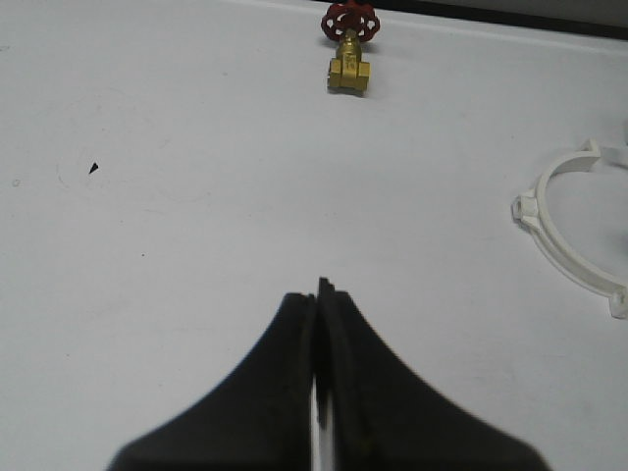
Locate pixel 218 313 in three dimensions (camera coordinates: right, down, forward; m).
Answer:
(-0.063, 0.065, 0.312)

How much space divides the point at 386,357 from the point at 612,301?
328 mm

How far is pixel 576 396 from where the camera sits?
0.311m

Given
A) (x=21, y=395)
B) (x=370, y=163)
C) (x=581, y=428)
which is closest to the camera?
(x=21, y=395)

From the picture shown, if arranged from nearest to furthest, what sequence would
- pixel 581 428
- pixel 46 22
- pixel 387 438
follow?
pixel 387 438 < pixel 581 428 < pixel 46 22

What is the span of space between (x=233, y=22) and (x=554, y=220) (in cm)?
33.5

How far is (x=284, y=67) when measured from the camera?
1.433 feet

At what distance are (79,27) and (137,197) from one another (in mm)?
192

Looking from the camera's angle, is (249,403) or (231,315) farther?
(231,315)

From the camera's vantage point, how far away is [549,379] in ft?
1.033

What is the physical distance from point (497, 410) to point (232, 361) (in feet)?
0.549

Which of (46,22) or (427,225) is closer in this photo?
(427,225)

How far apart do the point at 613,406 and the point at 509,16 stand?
38.8 centimetres

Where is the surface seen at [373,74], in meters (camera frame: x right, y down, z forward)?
(0.054, -0.129, 0.446)

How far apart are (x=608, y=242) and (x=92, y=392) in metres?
0.379

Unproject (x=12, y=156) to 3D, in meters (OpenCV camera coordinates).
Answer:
(-0.221, -0.042, 0.354)

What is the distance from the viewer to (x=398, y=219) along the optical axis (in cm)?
36.6

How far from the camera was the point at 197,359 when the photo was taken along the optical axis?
296 millimetres

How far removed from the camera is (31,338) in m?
0.292

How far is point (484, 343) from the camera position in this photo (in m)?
0.322

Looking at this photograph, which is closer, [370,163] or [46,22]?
[370,163]

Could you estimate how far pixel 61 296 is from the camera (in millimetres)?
306

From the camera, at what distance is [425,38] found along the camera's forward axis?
1.577 ft
